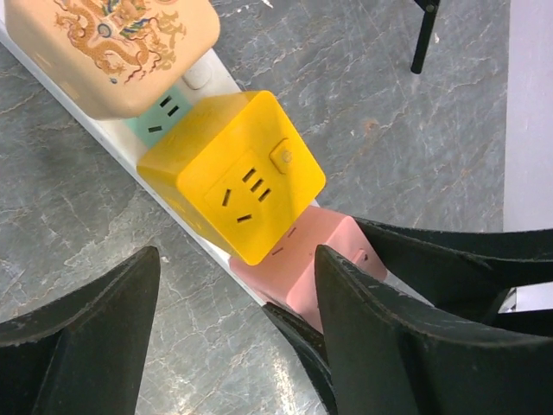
**At what distance from the camera does the beige cube plug at column 113, row 47 appear?
A. 12.4 centimetres
B. 47.3 centimetres
C. 92.3 centimetres
D. 24.2 centimetres**
A

**At what distance from the camera does the yellow plug at column 230, row 168 appear?
A. 15.6 centimetres
B. 22.4 centimetres**
A

**Align with the beige cube plug at column 113, row 47: left or right?
A. left
B. right**
A

**Sideways move to line up with the yellow plug at column 230, row 168, please.**
0.2 centimetres to the left

